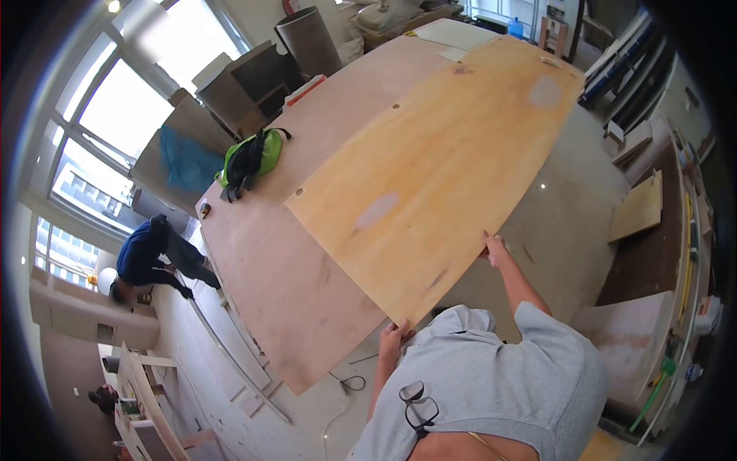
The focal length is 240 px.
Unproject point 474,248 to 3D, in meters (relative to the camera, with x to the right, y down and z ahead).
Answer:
(0.320, 0.019, 0.685)

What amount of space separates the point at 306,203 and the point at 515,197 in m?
0.79

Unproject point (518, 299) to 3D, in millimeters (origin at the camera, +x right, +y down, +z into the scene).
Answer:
(327, 128, 443)

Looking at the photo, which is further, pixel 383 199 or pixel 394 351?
pixel 383 199

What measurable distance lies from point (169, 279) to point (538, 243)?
4136 mm

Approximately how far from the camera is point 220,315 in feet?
5.44

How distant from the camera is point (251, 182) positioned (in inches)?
38.30

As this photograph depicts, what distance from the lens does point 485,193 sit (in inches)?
28.37

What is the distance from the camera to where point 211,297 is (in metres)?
1.77

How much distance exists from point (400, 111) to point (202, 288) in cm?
224.9

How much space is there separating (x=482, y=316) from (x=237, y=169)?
3.895 feet

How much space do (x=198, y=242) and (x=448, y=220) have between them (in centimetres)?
280.9

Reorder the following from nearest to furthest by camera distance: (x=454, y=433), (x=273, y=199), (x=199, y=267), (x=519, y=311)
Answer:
1. (x=454, y=433)
2. (x=519, y=311)
3. (x=273, y=199)
4. (x=199, y=267)

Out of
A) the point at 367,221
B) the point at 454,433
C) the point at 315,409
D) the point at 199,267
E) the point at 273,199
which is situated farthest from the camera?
the point at 199,267

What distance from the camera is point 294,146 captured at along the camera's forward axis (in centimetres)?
104.1

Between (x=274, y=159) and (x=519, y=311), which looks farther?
(x=274, y=159)

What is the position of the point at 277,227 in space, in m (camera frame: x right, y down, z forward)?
(-0.384, -0.062, 0.901)

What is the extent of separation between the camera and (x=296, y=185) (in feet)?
3.08

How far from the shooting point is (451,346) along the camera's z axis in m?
0.40

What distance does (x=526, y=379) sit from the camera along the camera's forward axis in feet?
0.56

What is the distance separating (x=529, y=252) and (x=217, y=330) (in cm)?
251.5

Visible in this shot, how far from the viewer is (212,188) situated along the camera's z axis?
111.6 cm
